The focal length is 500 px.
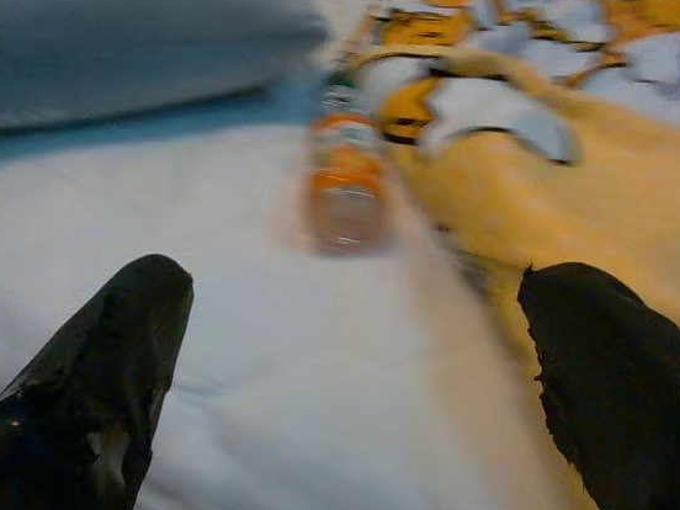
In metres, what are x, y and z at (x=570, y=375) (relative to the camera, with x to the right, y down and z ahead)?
(0.038, 0.020, 0.086)

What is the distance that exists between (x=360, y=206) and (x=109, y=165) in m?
0.231

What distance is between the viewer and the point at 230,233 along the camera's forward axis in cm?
35.5

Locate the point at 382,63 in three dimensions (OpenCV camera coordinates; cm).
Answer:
(3.5, -15.9, 41.4)

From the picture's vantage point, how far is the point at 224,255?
34.1cm

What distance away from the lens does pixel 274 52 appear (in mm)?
398

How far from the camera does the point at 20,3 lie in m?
0.347

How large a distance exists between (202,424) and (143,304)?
0.737 feet

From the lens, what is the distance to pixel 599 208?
0.911 feet

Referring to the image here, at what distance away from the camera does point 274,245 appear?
0.345 meters

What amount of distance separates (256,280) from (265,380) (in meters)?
0.069

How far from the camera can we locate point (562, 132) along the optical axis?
13.09 inches

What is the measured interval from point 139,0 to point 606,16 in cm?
50.0

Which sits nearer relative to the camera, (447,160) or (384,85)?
(447,160)

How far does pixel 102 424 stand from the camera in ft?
0.214

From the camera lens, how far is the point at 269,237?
350mm

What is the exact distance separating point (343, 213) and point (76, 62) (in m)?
0.244

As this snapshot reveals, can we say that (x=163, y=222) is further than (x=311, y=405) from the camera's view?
Yes

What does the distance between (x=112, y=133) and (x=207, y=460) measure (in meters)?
0.308

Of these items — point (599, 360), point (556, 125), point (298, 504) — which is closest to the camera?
point (599, 360)

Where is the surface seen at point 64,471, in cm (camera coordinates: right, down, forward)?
(-3.3, 2.6, 5.9)

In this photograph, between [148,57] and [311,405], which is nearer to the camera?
[311,405]

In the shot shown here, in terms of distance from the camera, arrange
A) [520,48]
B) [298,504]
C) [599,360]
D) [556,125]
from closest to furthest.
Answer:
[599,360], [298,504], [556,125], [520,48]
